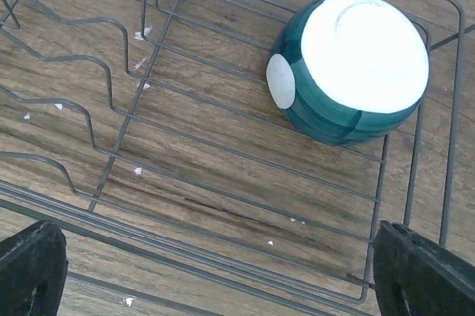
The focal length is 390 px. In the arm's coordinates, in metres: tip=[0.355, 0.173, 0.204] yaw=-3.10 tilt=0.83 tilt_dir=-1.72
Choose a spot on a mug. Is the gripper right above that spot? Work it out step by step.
Mug: pixel (348, 71)
Spot straight below the gripper: (166, 251)
Offset right in the image ≈ 0.103 m
Offset up in the image ≈ 0.107 m
Image right, in the arm's axes = (cos(yaw), sin(yaw)) = (cos(-3.10), sin(-3.10)) = (-0.999, -0.042)
Image up, in the arm's axes = (-sin(yaw), cos(yaw)) = (0.042, -0.999)
Move = offset right * image right + offset up * image up = 0.103 * (-0.999, -0.042) + 0.107 * (0.042, -0.999) = (-0.098, -0.111) m
Goal = tip + move = (0.355, 0.173) + (-0.098, -0.111) = (0.257, 0.062) m
Length of the move = sqrt((-0.098)^2 + (-0.111)^2) = 0.148 m
Lined up (within 0.02 m)? 0.148 >= 0.02, so no
